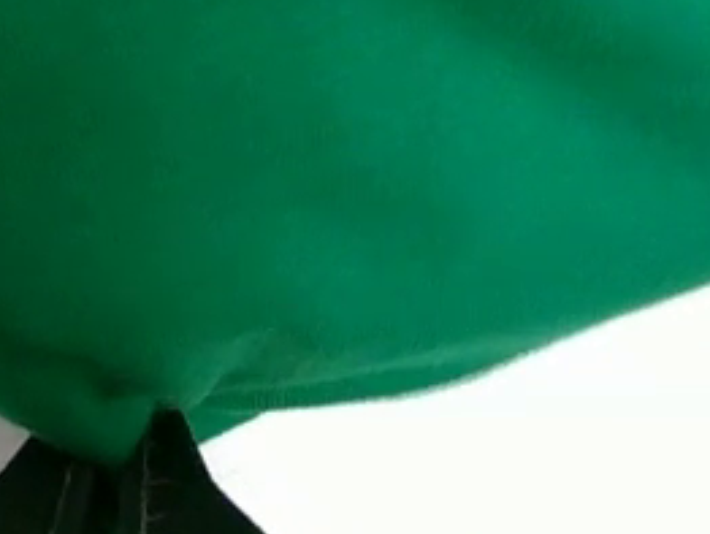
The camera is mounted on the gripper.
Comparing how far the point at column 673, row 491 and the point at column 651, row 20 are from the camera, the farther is the point at column 673, row 491.
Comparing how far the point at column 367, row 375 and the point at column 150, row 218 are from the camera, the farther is the point at column 367, row 375.
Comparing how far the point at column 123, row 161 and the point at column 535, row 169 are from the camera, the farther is the point at column 535, row 169.
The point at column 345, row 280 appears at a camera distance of 14 centimeters.
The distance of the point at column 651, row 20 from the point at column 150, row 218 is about 7 centimeters.
